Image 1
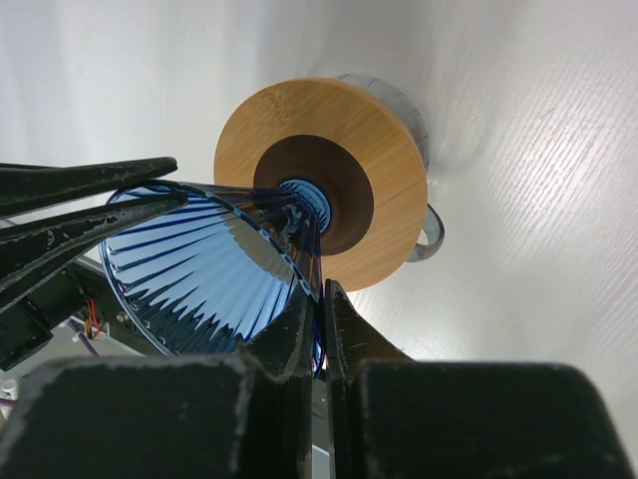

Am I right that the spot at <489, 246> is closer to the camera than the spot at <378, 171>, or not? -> No.
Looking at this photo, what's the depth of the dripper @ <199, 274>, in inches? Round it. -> 7 inches.
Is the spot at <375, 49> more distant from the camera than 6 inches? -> Yes.
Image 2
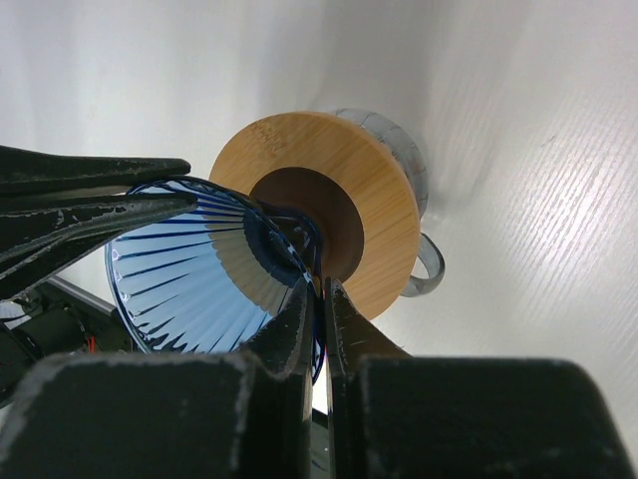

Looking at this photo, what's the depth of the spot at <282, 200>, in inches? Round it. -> 8 inches.
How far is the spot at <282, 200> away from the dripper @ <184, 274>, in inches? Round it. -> 2 inches.
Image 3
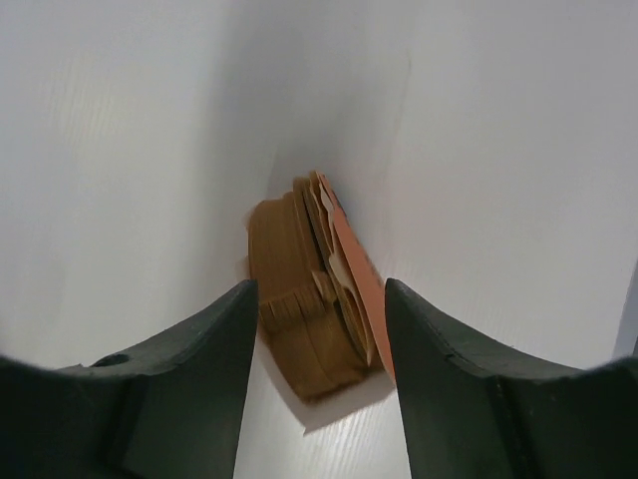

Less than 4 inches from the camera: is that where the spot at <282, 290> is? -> No.
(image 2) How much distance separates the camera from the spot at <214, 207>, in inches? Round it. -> 7 inches.
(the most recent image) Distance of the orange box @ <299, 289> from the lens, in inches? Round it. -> 9 inches.
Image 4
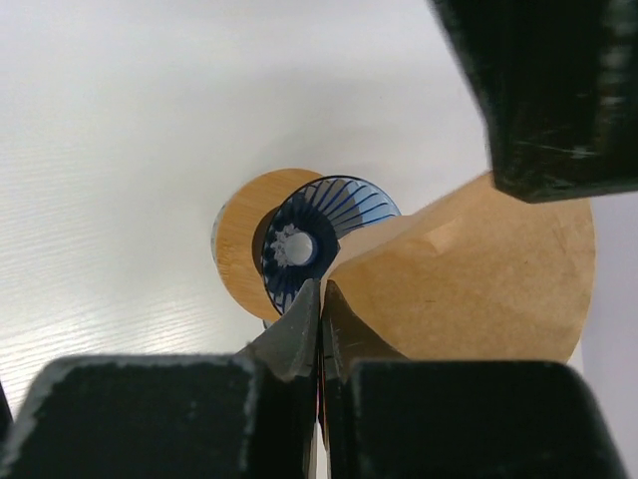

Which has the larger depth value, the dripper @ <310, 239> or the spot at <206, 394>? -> The dripper @ <310, 239>.
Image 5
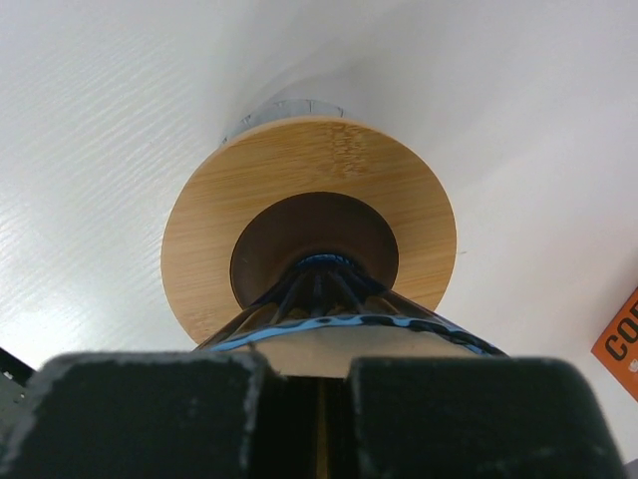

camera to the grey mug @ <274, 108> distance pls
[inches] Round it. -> 9 inches.
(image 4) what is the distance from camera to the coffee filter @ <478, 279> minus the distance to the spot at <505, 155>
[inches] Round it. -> 3 inches.
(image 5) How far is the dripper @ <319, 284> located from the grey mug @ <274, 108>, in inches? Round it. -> 6 inches.
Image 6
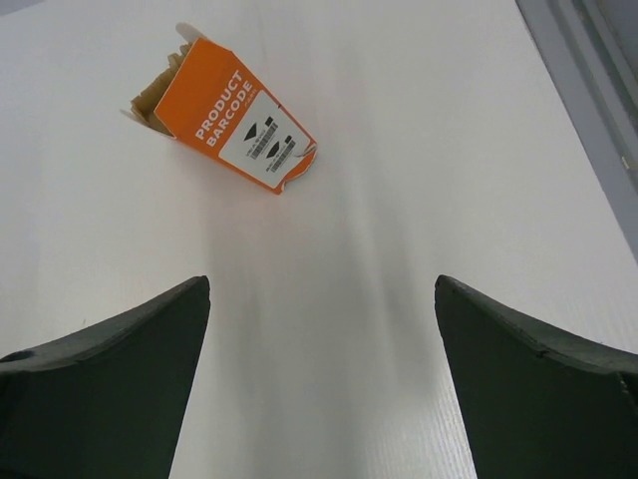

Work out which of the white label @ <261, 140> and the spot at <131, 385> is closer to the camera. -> The spot at <131, 385>.
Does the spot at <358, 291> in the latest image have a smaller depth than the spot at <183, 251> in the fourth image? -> Yes.
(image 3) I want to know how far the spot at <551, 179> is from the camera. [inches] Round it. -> 12 inches.
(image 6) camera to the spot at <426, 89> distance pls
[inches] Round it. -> 12 inches.
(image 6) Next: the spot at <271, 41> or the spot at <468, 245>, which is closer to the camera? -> The spot at <468, 245>.
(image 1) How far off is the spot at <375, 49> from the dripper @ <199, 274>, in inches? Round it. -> 7 inches.
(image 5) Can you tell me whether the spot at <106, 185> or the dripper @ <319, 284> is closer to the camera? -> The dripper @ <319, 284>.
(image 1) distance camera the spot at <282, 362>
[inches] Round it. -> 3 inches.
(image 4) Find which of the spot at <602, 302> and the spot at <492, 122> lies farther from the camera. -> The spot at <602, 302>.
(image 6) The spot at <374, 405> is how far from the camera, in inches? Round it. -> 10 inches.
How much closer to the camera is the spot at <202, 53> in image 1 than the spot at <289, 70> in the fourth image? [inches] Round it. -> 3 inches.
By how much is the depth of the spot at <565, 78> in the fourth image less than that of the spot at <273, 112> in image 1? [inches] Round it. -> 5 inches.
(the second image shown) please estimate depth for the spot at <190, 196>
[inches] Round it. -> 5 inches.
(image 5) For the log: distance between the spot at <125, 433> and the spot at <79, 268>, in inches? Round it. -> 10 inches.
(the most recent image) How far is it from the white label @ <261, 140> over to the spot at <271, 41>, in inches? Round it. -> 6 inches.
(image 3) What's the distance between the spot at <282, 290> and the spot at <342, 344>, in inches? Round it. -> 2 inches.
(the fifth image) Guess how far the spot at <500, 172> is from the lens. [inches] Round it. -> 11 inches.
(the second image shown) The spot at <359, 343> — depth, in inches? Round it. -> 3 inches.
